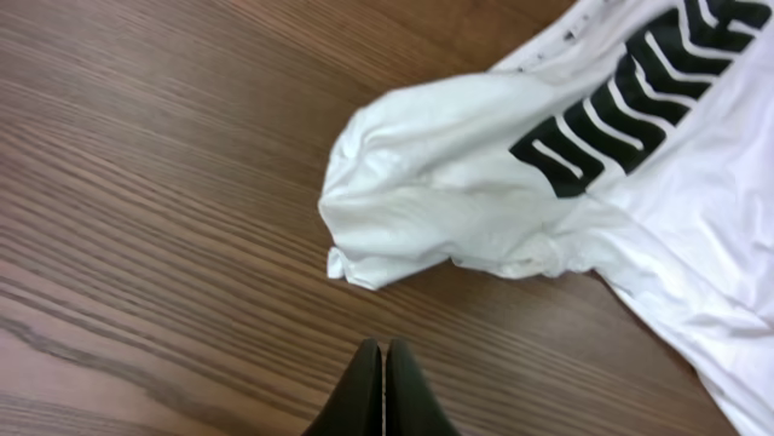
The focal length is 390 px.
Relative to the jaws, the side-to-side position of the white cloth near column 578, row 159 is 149 millimetres to the right.
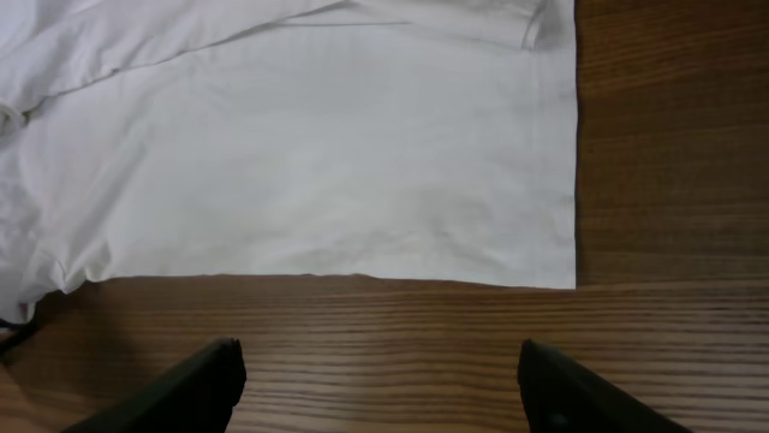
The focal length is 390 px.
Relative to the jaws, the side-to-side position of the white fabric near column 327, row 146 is 41 millimetres to the left.
